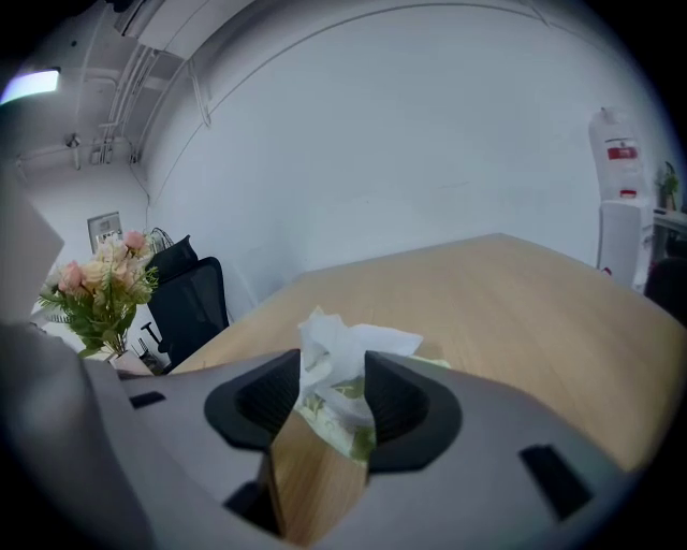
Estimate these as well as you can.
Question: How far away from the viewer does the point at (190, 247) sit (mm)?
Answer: 572 millimeters

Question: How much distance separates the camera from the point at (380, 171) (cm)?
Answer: 59.9 centimeters

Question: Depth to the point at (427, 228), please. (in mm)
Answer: 618 millimeters

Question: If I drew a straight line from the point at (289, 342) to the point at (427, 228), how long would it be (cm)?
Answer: 65.9 centimeters

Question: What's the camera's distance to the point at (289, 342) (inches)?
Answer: 11.7 inches

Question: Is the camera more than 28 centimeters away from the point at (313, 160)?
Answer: Yes

